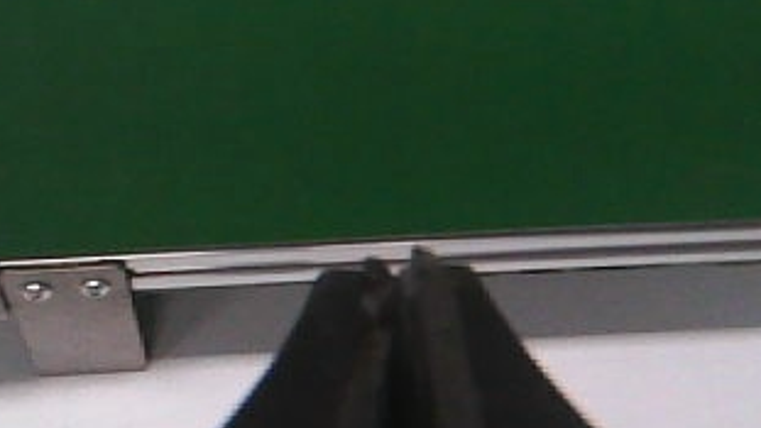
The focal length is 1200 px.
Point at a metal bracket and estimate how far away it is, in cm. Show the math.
Location: (74, 309)
Edge pixels: (15, 320), (135, 313)
Span in the image = sqrt((135 - 15)^2 + (320 - 313)^2) = 120 px
Physical span: about 3.3 cm
Depth = focal length * physical span / span in the image = 1200 * 3.3 / 120 = 33.0 cm
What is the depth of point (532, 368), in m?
0.095
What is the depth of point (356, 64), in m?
0.369
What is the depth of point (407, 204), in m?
0.340
